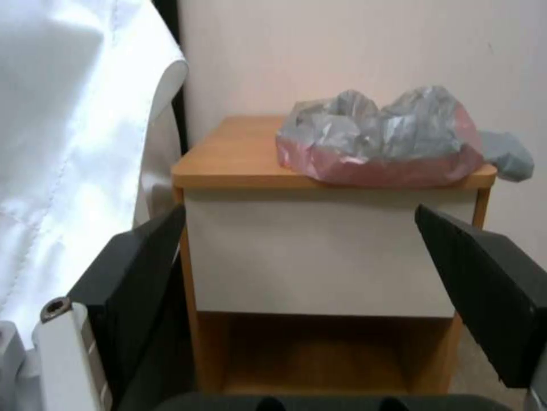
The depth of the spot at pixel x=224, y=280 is 38 centimetres.
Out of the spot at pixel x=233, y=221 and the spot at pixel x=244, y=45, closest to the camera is the spot at pixel x=233, y=221.
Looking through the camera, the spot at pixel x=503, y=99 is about 59 centimetres away.
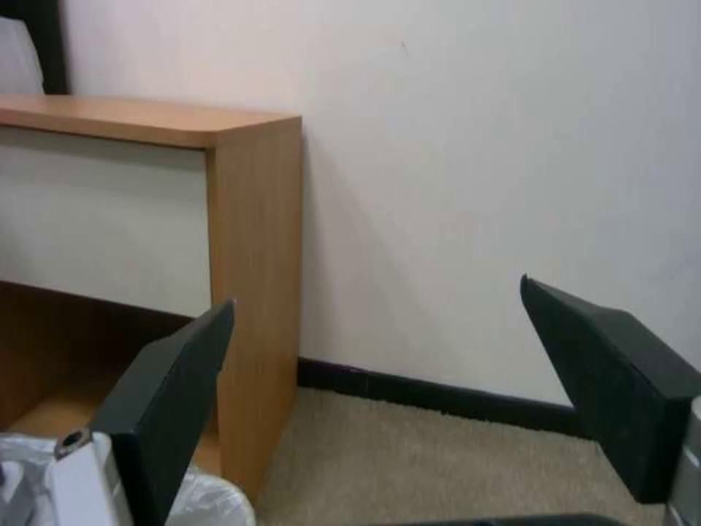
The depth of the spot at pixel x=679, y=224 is 61 centimetres.
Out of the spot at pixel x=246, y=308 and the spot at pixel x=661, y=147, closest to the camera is the spot at pixel x=246, y=308.
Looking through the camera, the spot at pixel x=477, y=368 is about 73 centimetres away.
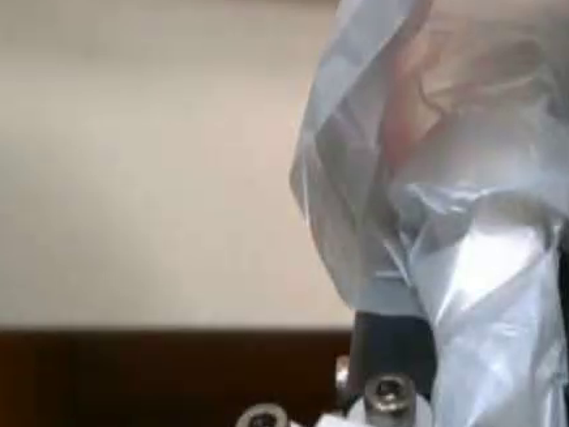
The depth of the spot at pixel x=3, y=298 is 34 centimetres.
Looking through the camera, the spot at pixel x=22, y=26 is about 31 centimetres away.
